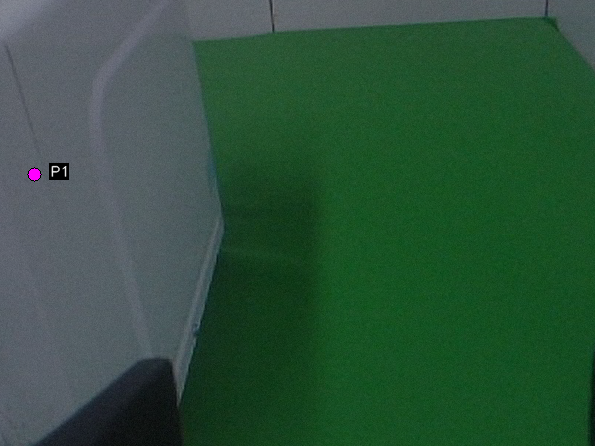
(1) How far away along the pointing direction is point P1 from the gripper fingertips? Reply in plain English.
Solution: Still 0.135 meters.
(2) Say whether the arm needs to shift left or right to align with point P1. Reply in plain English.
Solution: That's left.
